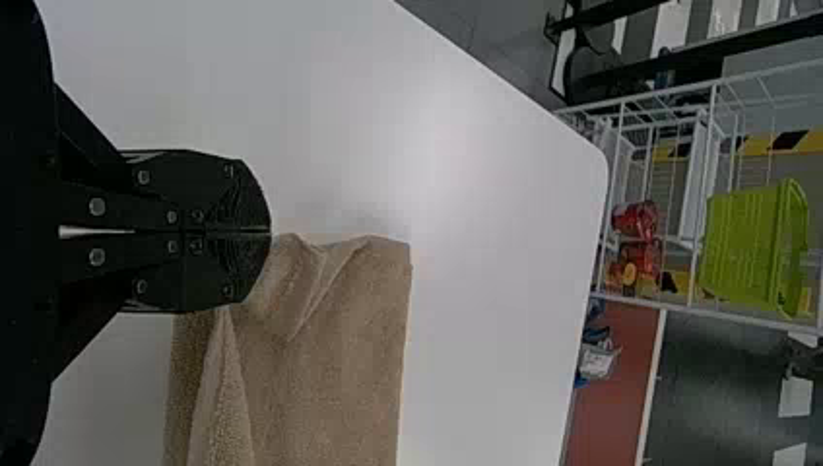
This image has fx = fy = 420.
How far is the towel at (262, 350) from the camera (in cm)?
31.5
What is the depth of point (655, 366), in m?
2.638
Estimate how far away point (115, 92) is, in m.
0.236
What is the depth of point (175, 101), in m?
0.255
